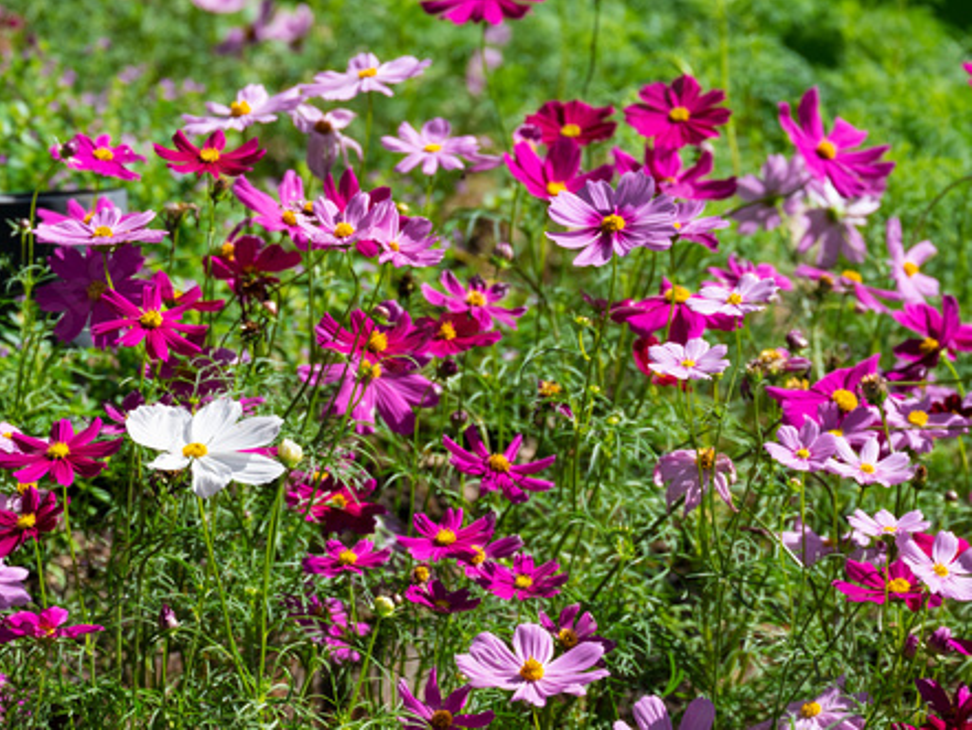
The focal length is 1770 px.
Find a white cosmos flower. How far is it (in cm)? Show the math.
Location: (208, 444)
Edge pixels: (126, 426), (285, 468)
Size in pixels = √((285 − 126)² + (468 − 426)²) = 164 px
Real size ≈ 7.3 cm
Depth = focal length × real size / size in pixels = 1770 × 7.3 / 164 = 78.8 cm
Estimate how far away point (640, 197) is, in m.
0.912
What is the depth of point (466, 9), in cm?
108.6
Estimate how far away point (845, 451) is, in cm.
87.7
